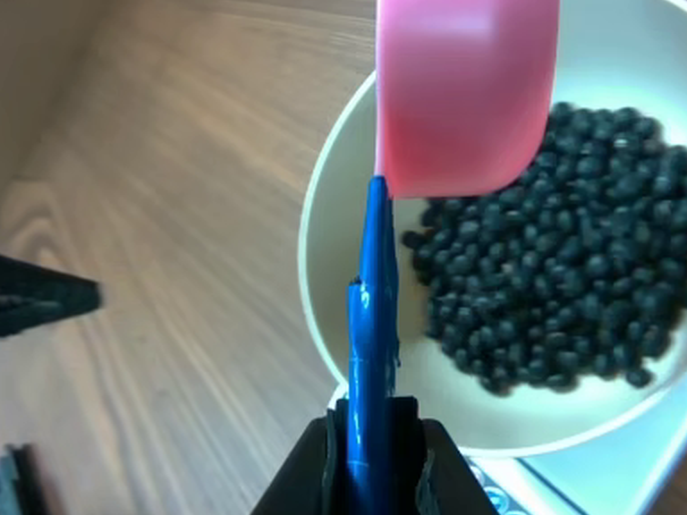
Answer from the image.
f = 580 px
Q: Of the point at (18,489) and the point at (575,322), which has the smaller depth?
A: Pretty sure it's the point at (575,322).
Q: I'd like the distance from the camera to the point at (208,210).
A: It's 48.8 cm away.
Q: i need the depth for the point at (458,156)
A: It's 12.1 cm away.
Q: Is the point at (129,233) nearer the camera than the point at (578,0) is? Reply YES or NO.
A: NO.
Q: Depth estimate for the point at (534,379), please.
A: 22.4 cm from the camera.
